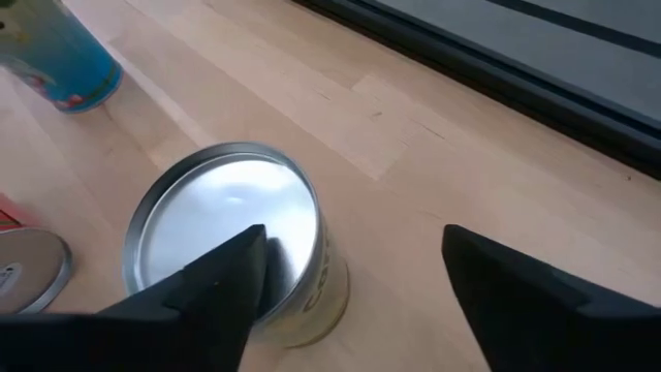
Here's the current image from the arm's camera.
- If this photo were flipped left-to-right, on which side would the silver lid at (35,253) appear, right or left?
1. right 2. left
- 1
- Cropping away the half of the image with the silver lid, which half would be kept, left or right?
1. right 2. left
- 1
